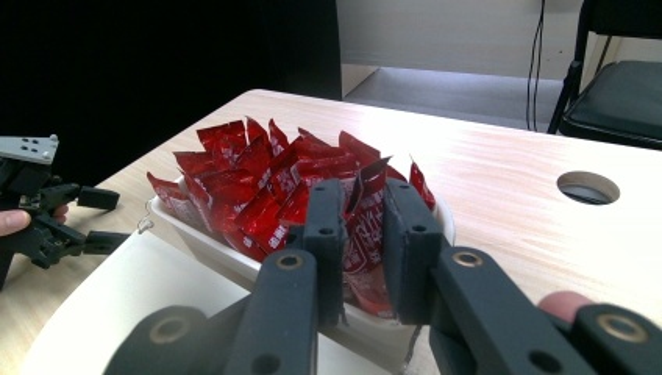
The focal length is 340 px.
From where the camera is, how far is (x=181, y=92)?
117.7cm

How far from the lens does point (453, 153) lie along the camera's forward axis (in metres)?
0.40

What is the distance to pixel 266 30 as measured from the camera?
122.8 cm

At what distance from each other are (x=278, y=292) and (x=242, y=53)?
1.37 m

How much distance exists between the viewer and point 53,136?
1.111 ft

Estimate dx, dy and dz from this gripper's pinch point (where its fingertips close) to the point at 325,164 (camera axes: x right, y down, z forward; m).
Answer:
(-0.011, -0.019, 0.043)

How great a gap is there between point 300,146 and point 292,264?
0.339 feet

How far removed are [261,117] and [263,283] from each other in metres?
0.53

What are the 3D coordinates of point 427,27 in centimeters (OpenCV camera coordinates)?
(42.9, -70.9, 148.5)

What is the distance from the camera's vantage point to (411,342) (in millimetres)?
102

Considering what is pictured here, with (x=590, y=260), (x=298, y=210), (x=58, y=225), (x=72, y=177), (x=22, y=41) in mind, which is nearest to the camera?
(x=298, y=210)

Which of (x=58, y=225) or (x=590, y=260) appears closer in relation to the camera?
(x=590, y=260)

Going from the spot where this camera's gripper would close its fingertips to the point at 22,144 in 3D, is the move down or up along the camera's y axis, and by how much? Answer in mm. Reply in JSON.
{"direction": "up", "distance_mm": 49}

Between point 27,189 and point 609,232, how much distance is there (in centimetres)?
52.5

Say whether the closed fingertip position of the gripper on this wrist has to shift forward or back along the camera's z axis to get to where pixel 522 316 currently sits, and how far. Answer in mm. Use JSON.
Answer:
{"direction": "back", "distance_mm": 58}

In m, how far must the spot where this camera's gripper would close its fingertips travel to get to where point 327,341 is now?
0.05

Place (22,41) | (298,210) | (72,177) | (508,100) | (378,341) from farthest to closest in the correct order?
(508,100) → (72,177) → (22,41) → (298,210) → (378,341)

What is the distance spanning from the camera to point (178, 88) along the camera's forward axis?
1163 mm

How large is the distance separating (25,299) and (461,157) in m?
0.49

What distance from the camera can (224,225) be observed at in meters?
0.15

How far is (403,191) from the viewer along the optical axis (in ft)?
0.32

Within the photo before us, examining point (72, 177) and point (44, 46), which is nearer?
point (44, 46)

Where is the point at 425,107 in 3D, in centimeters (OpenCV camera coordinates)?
(51.7, -43.8, 182.6)

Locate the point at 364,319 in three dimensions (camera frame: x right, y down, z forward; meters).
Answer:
(0.010, 0.038, 0.097)

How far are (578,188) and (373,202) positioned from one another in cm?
35.0

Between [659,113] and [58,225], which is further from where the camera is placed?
[659,113]

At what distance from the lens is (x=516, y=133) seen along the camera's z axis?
0.41m
